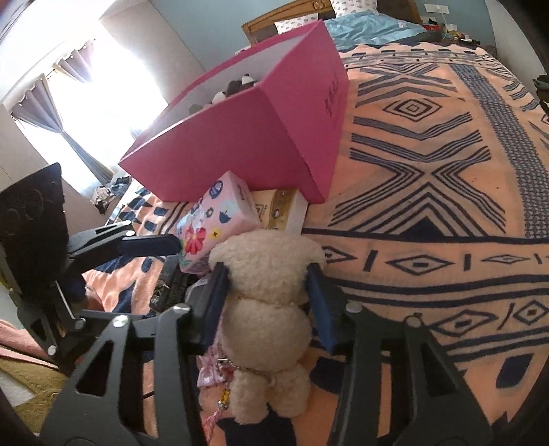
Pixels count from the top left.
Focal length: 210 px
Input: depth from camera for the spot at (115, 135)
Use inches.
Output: 72.6
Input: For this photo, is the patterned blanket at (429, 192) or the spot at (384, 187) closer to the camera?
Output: patterned blanket at (429, 192)
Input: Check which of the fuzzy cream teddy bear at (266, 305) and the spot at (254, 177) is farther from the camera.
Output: spot at (254, 177)
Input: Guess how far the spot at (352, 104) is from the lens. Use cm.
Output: 21.6
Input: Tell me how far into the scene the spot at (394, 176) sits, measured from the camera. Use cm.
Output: 14.0
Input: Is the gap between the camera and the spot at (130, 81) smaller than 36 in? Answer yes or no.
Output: no
